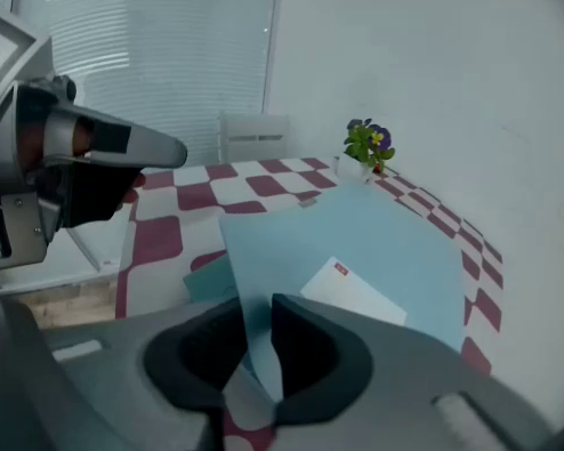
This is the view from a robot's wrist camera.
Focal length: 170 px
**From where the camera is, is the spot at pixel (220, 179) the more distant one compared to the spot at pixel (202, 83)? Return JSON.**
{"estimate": false}

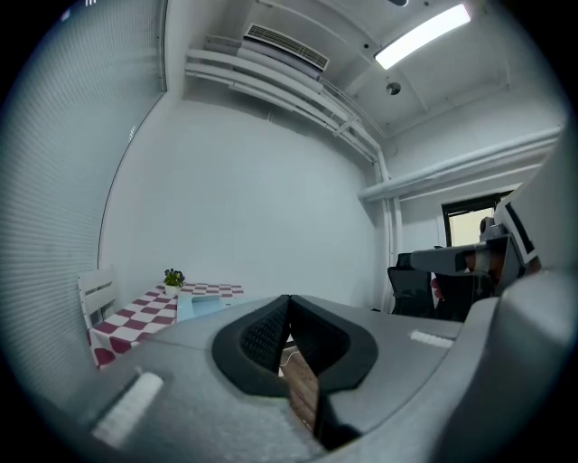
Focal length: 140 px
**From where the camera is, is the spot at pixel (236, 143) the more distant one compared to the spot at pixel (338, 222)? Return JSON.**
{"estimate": false}

